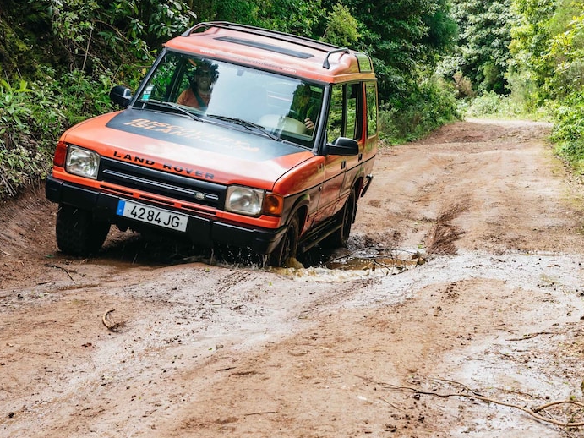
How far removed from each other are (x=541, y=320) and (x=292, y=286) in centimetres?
193

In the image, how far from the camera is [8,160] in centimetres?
791

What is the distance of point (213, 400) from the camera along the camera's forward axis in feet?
11.8

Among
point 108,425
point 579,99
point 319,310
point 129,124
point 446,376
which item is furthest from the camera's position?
point 579,99

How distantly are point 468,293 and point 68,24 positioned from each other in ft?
21.7

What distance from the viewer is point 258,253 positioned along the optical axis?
6123 mm

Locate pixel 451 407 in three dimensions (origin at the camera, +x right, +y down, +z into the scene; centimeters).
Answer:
(78, 92, 371)

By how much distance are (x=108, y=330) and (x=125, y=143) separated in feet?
6.56

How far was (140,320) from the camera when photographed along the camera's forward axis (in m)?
4.98

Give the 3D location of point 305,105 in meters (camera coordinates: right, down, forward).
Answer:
(0.13, -1.06, 7.13)

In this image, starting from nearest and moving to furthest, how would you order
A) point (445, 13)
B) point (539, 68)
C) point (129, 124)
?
point (129, 124)
point (445, 13)
point (539, 68)

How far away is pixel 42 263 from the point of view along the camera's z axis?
21.4ft

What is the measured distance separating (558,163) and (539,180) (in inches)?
121

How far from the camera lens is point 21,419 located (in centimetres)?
348

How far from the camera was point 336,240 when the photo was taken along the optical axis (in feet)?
30.7

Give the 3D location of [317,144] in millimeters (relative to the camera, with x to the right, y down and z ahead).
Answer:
(232, -685, 6999)

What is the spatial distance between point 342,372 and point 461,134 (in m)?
25.3

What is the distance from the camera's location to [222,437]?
3232 millimetres

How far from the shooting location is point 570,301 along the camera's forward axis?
5829 mm

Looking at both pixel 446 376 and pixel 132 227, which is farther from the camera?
pixel 132 227

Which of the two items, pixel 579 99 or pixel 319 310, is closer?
pixel 319 310

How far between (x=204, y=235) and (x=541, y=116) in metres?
32.6

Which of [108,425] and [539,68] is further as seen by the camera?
[539,68]
